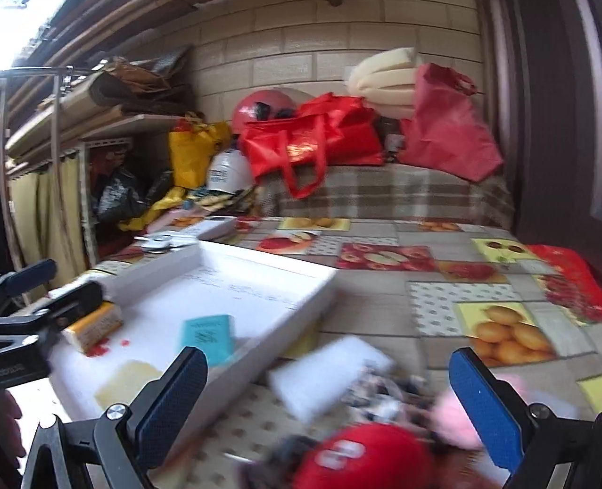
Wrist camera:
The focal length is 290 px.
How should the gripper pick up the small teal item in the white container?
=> Grip opposite edges gently and lift.
I want to know how far the spot at (x=239, y=348) is from the camera. Answer in mm.
=> 260 mm
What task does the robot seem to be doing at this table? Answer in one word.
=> Sorting
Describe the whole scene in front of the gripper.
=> A table with a patterned covering showing pictures of food holds a shallow white box with a few small items in it, and a blurry pile of objects, including something round and red, sits close to the gripper. Behind the table, red and pink bags rest on a plaid-covered surface against a brick-patterned wall. On the left are a yellow bag, black plastic bags and a shelf stacked with rolled or folded material.
